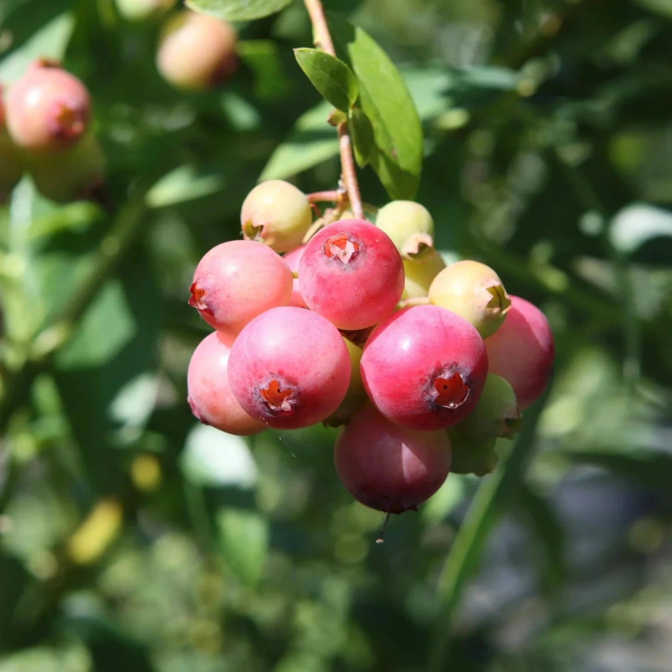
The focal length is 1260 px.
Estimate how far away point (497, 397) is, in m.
0.142
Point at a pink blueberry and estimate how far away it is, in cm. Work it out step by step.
Position in the image: (424, 367)
Endpoints: (363, 355), (484, 379)
Apparent size = sqrt((484 - 363)^2 + (379 - 355)^2) = 123 px
True size: about 1.3 cm
Distance = focal length * true size / apparent size = 1260 * 1.3 / 123 = 13.3 cm
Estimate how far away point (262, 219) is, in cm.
14.9
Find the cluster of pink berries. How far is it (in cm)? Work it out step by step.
Position in the image: (365, 344)
Endpoints: (196, 274), (521, 409)
Apparent size = sqrt((521 - 196)^2 + (409 - 274)^2) = 352 px
True size: about 3.9 cm
Distance = focal length * true size / apparent size = 1260 * 3.9 / 352 = 14.0 cm
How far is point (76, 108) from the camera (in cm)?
18.4
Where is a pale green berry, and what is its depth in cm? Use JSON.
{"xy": [352, 392], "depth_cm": 14.4}
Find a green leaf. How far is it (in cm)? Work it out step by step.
Position in the image: (384, 110)
Endpoints: (336, 15), (414, 197)
Apparent size = sqrt((414 - 336)^2 + (197 - 15)^2) = 198 px
True size: about 2.5 cm
Distance = focal length * true size / apparent size = 1260 * 2.5 / 198 = 15.9 cm
